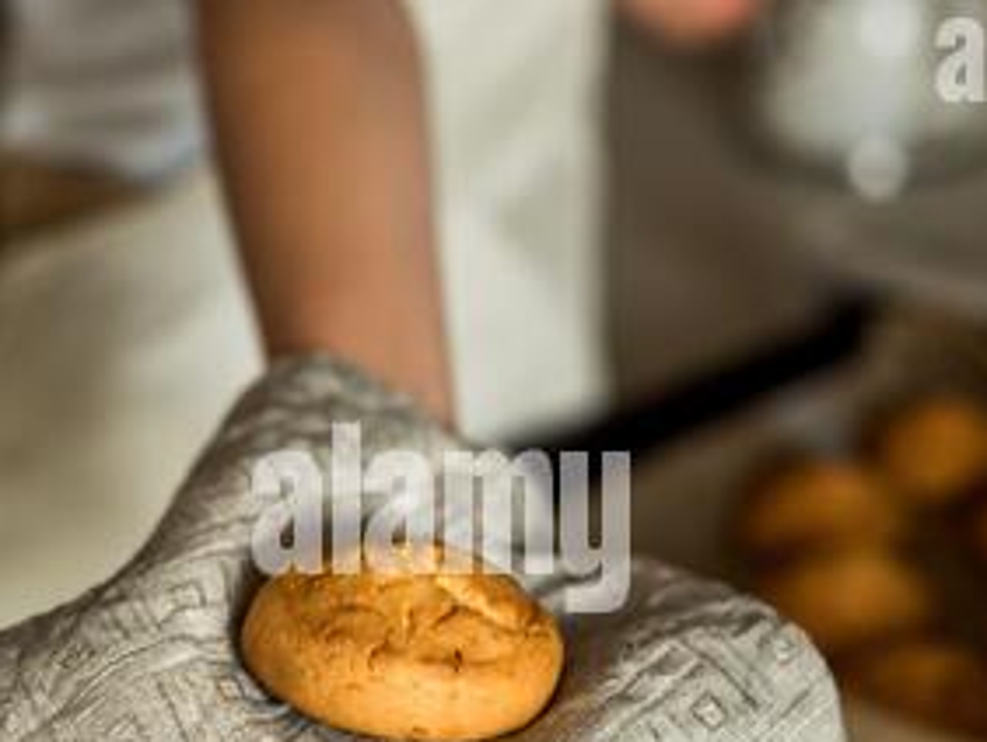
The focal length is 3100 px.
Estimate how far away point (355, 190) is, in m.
1.147
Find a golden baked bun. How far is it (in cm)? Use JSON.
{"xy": [407, 649], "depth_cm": 84.5}
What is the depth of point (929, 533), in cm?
140.4
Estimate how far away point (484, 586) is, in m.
0.866
